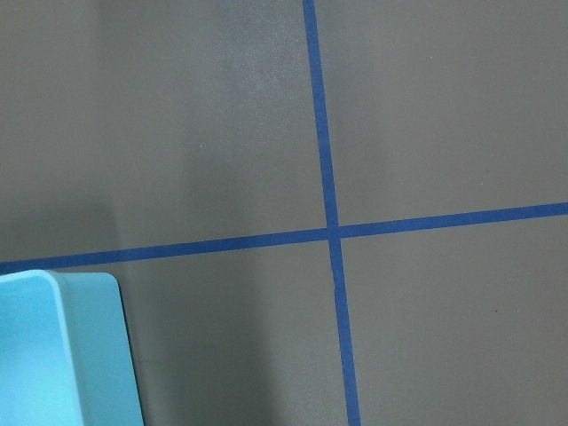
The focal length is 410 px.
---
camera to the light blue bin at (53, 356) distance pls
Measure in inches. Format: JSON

{"answer_in": 13.4}

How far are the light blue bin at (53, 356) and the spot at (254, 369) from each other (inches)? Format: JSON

{"answer_in": 6.6}

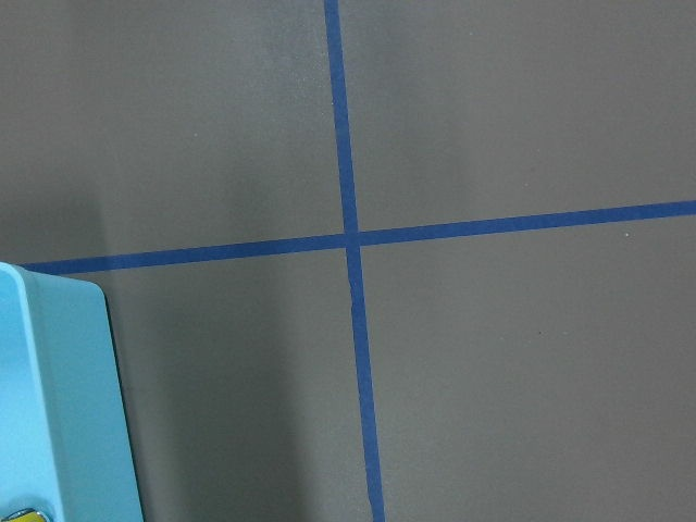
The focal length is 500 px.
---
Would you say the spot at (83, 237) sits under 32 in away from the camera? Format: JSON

{"answer": true}

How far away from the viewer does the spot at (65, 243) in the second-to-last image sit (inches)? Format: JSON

{"answer_in": 13.7}

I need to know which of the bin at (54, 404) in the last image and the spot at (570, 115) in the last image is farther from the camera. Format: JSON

{"answer": "spot at (570, 115) in the last image"}

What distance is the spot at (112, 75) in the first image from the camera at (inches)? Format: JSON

{"answer_in": 13.8}

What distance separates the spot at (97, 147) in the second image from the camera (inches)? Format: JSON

{"answer_in": 14.0}

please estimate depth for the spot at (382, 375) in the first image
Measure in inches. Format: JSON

{"answer_in": 13.2}

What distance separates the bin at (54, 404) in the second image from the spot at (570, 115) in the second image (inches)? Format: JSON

{"answer_in": 14.6}

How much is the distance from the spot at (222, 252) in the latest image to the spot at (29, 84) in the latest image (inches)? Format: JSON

{"answer_in": 7.2}

